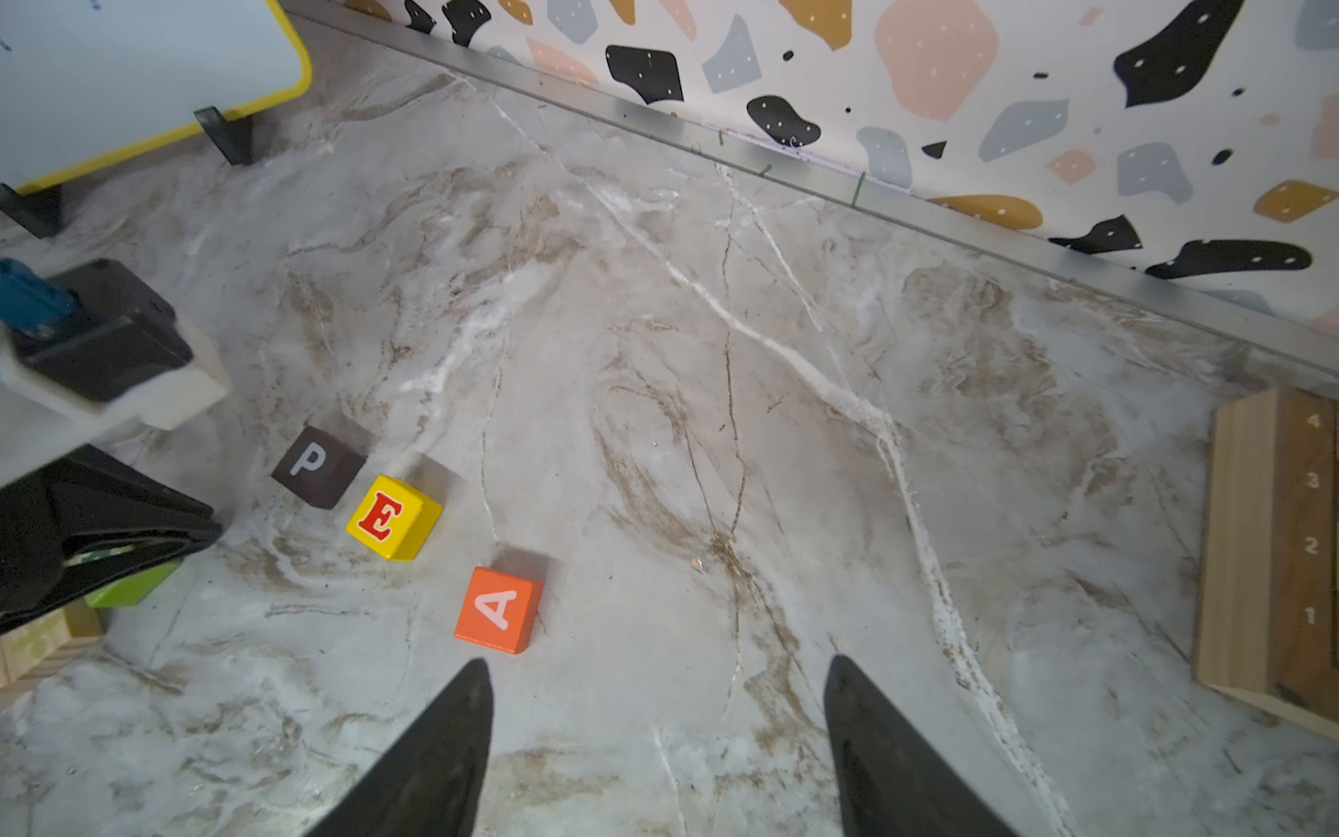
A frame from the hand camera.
<question>Please determine how far apart the cube located at (318, 466) and the block located at (397, 513) are. Tell me briefly.</question>
<answer>Roughly 54 millimetres.</answer>
<question>How wide does the hand have to open to take the block located at (397, 513)? Tell me briefly.</question>
<answer>Around 33 millimetres, I'd say.</answer>
<question>Could you tell me the width of the cube located at (318, 466)? Tell me briefly.</question>
<answer>Around 34 millimetres, I'd say.</answer>
<question>How far is the cube located at (318, 466) from me, looking through this camera? Tell me briefly.</question>
<answer>236 millimetres, roughly.</answer>
